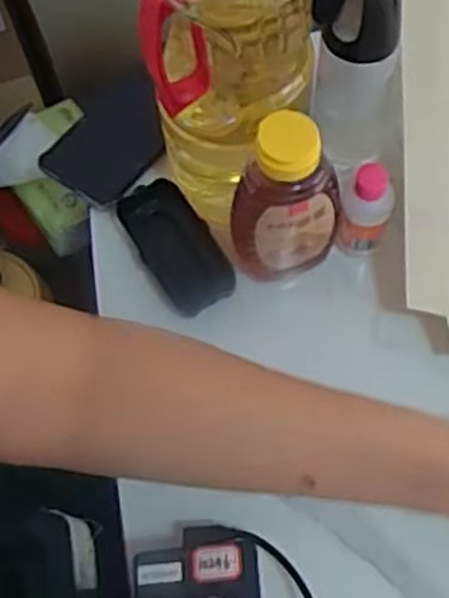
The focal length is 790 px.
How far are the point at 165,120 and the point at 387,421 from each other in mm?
257

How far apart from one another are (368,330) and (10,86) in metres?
0.45

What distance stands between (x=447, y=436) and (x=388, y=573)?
133mm

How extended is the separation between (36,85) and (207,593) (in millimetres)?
541

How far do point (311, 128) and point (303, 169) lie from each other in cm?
2.5

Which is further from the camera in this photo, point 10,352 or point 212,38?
point 212,38

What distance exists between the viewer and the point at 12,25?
73.9 cm

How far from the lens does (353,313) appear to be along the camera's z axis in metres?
0.59

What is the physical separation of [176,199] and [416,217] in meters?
0.19

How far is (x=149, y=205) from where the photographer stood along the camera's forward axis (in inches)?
25.06

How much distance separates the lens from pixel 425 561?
517 mm

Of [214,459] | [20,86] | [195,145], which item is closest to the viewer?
[214,459]

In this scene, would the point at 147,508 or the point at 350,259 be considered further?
the point at 350,259

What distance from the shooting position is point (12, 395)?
39.6 centimetres

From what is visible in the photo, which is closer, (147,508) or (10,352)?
(10,352)

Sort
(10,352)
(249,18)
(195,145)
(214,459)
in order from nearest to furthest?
(10,352)
(214,459)
(249,18)
(195,145)

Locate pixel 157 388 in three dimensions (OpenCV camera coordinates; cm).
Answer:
(-3.5, 4.8, 43.4)

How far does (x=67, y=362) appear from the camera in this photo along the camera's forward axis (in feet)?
1.37

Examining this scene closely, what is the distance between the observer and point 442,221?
548 mm

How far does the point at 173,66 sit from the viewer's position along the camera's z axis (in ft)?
1.91

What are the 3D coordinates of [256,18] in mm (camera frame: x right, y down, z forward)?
(21, -182, 504)

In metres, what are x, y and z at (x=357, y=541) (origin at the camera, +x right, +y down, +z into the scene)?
(0.088, 0.160, 0.530)

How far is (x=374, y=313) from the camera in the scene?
0.59 meters
